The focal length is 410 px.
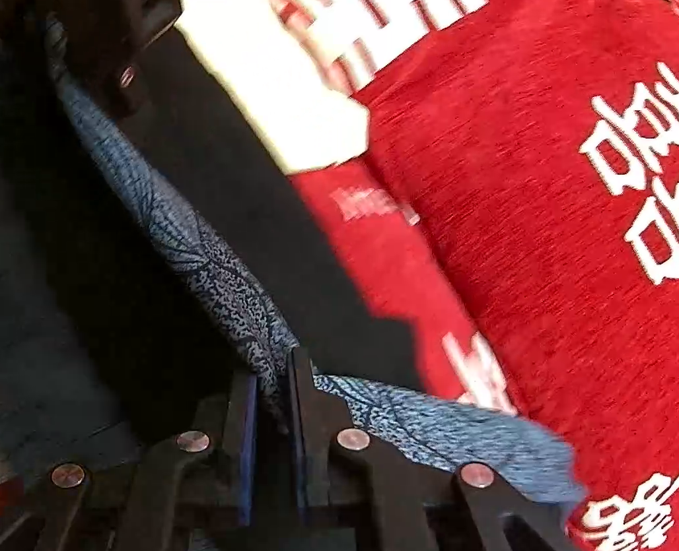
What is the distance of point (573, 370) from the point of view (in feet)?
1.357

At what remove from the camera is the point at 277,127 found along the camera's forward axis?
0.364 meters

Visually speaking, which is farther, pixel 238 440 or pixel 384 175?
pixel 384 175

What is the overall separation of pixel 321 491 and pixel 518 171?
0.432 meters

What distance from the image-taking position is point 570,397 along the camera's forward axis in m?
0.420

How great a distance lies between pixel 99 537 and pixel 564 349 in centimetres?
47.6

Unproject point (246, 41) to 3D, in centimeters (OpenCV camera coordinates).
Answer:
(-9.9, -26.9, 40.4)

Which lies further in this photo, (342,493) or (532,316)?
(532,316)

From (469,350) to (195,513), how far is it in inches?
16.03

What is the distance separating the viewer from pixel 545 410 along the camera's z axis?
0.441 metres

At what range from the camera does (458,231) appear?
0.458m

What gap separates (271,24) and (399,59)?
186 millimetres

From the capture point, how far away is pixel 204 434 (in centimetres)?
7.3

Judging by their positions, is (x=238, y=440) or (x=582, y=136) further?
(x=582, y=136)

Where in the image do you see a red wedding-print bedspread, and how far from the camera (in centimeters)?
(576, 140), 39.2 centimeters

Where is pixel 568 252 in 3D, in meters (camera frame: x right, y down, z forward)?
(0.257, -0.022, 0.401)

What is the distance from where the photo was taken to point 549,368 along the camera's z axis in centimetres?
42.9

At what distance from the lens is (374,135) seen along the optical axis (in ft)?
1.568
